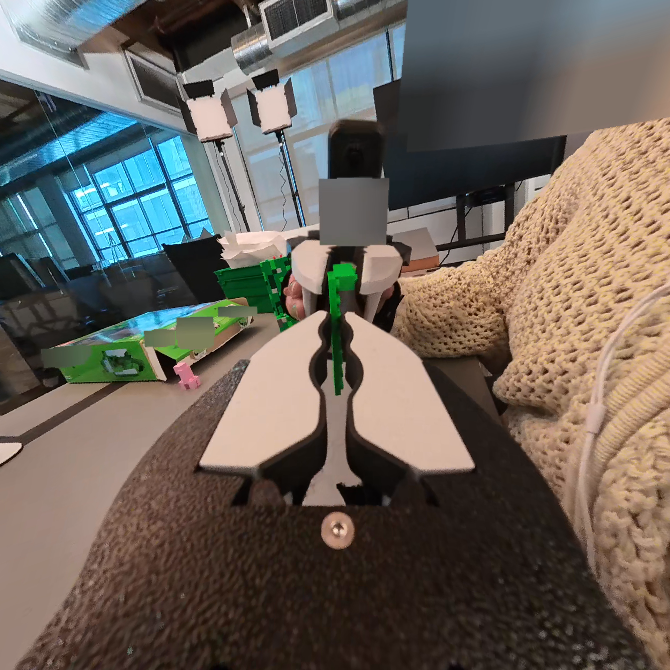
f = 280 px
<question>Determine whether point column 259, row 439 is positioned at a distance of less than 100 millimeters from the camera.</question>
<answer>yes</answer>
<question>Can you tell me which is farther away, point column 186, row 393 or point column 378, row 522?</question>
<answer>point column 186, row 393</answer>
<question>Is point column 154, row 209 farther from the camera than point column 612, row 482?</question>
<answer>yes</answer>
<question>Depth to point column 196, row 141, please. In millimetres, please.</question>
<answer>3839</answer>
